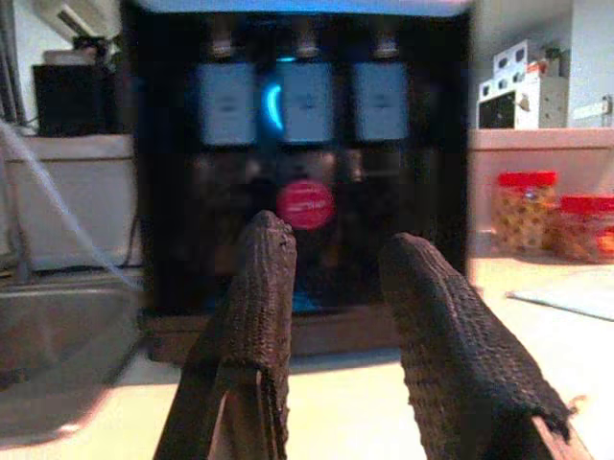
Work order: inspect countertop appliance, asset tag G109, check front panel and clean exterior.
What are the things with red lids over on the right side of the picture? Clear jars of snack-like contents
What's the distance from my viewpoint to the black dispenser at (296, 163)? 35.3 centimetres
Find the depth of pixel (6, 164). 57.4 centimetres
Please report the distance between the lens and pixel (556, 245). 64.3 centimetres
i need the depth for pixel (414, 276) 8.2 centimetres
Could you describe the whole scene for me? Two dark, textured gripper fingers reach toward a glossy black appliance standing on a light countertop. A metal sink is on the left, and red-lidded jars sit on the right. More boxy items are visible in the background, and much of the view is blurry.
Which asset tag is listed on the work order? The asset tag listed is G109.
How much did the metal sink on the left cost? The photo can't tell that.
